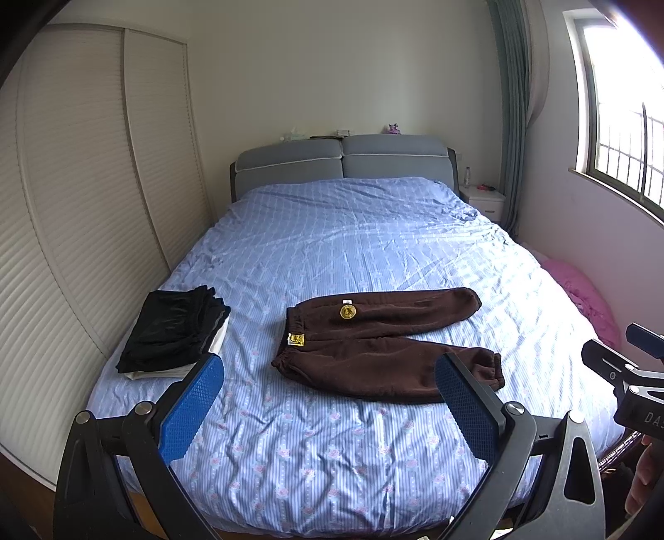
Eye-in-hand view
From the viewpoint of this photo, the nightstand at column 484, row 204 is 1.9 metres away.
Point column 147, row 233 is more remote from the camera than the blue striped bedspread at column 332, row 249 by 0.5 metres.
From point column 332, row 408 to the nightstand at column 484, row 204 it is 2.2 metres.
The distance from the camera to point column 443, row 268 comes out to 0.9 metres.
Seen from the camera, point column 170, row 182 lies further off than point column 332, row 408 by about 1.2 metres.
Point column 216, row 98 and the blue striped bedspread at column 332, row 249 are 2.1 metres apart.
